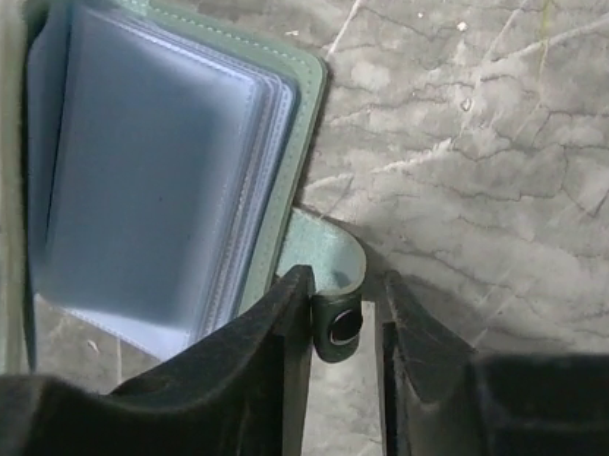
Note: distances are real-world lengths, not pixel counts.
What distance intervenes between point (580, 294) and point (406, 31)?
0.252 feet

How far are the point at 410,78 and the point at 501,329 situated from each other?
68 mm

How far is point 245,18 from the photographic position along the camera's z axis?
0.155 m

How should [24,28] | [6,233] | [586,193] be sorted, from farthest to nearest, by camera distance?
[6,233] > [24,28] > [586,193]

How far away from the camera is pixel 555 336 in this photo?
140 millimetres

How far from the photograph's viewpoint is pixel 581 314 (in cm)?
13.5

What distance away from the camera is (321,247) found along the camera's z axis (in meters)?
0.158

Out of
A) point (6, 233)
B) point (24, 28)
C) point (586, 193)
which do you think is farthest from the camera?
point (6, 233)

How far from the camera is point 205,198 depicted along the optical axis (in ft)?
0.551

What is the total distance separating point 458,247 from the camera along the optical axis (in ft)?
0.475

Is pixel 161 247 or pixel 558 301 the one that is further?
pixel 161 247

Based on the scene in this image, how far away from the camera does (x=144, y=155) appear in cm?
17.3

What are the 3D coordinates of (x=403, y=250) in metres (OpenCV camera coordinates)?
(0.026, 0.006, 0.152)

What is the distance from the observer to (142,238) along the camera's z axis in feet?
0.592

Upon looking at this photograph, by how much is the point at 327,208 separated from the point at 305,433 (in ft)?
0.244

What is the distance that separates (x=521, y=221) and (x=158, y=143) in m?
0.103

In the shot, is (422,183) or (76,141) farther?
(76,141)

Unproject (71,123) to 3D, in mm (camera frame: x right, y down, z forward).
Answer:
(-69, -31, 179)

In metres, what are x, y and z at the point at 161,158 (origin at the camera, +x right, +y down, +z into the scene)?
(-0.041, -0.020, 0.171)

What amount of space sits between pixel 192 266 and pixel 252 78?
59mm

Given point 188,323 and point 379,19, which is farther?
point 188,323

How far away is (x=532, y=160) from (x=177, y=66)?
0.098 metres

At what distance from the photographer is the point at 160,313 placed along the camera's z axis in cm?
18.6
